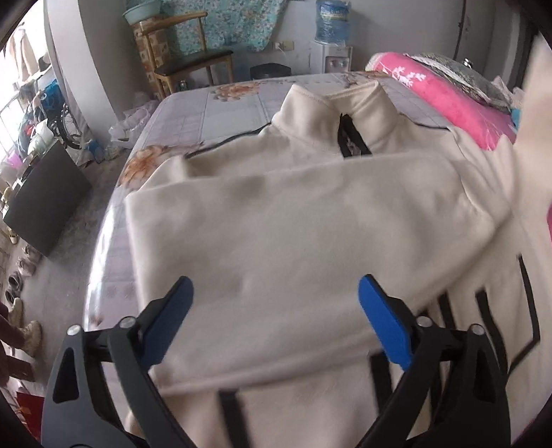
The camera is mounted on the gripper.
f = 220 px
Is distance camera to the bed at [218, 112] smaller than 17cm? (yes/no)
no
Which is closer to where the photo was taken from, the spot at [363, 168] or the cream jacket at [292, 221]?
Closer: the cream jacket at [292, 221]
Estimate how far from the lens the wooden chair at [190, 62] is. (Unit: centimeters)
Somewhere near 86cm.
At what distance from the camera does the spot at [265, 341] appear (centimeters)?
Estimated at 12cm.
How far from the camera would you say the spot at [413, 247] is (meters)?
Roughly 0.15m from the viewpoint.
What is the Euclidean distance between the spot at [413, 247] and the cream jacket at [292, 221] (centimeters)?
Best guess: 10cm.
